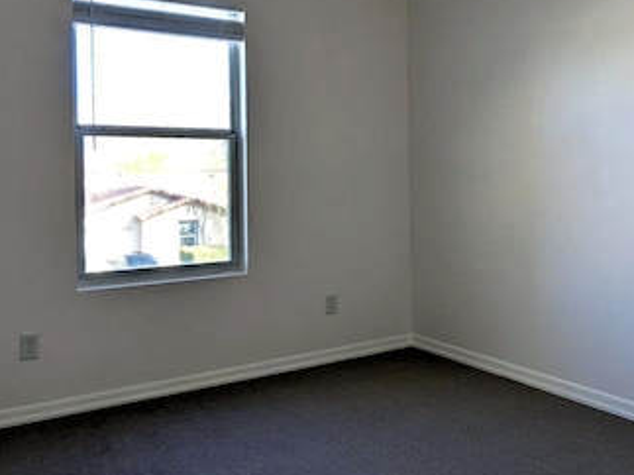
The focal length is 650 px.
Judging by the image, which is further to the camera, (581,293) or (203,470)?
(581,293)

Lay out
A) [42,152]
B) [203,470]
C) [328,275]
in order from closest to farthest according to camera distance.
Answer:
[203,470], [42,152], [328,275]

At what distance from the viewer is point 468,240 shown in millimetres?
3819

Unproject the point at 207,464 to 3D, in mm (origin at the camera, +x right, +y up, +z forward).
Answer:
(-426, -880, 2689)

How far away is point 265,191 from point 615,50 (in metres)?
1.95

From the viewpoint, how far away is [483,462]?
104 inches

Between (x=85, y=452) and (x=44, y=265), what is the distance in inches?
35.1

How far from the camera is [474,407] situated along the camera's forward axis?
10.6ft

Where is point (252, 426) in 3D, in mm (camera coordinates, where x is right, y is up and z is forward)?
(-285, -841, 3056)

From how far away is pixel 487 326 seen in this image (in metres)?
3.74

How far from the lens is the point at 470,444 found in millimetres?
2799

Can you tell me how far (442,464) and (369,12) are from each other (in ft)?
8.78

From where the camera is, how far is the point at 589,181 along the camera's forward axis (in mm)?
3076

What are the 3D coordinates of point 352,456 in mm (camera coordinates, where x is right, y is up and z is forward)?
(148, -869, 2722)

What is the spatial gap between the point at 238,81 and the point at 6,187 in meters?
1.31

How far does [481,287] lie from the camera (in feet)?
12.3

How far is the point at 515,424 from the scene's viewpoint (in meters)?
2.98

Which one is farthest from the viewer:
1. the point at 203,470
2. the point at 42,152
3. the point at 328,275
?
the point at 328,275

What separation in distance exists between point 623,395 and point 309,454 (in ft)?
4.81

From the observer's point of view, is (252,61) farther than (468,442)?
Yes

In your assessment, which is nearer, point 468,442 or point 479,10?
point 468,442

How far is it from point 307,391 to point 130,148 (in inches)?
61.5

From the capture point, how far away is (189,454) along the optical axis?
279 cm
